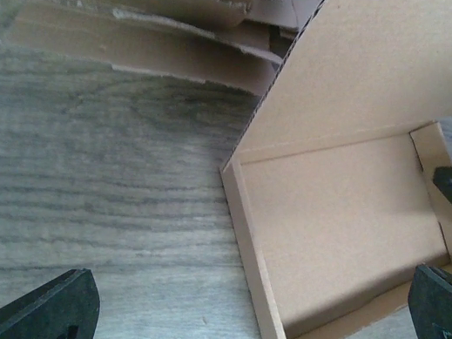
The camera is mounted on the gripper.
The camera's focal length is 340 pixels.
> Need to know: does aligning with the box at (415, 38) require a leftward move of the jaws?
No
> Work out how far the box at (415, 38) is from the camera's viewpoint. (Unit: inches)
Around 6.5 inches.
